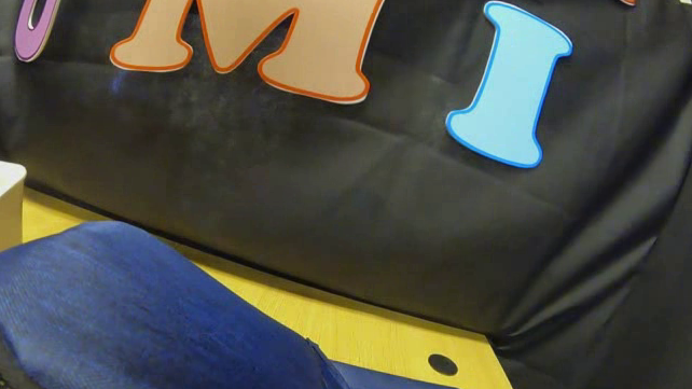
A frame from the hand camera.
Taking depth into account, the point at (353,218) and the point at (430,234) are 12 centimetres apart.
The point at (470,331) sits 61 centimetres from the camera.
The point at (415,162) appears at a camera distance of 49 centimetres.
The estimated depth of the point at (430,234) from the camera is 52 centimetres.
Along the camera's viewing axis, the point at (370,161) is 48 centimetres out.
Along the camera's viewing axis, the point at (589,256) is 54 centimetres out.
